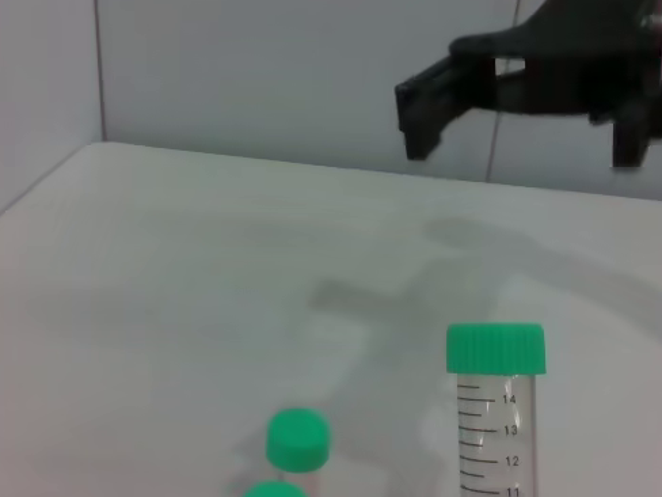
Which has the lower depth value, pixel 292,467 or pixel 635,454?
pixel 292,467
Could you estimate how far pixel 281,26 is from the camera? Round it.
roughly 75 cm
What's the camera's distance to pixel 247,260? Round it.
roughly 61 cm
I'd like the distance from the camera to pixel 556,230. Round it.
roughly 71 cm
Give the 3D distance separating pixel 2,437 and pixel 292,467. Round it.
roughly 22 cm
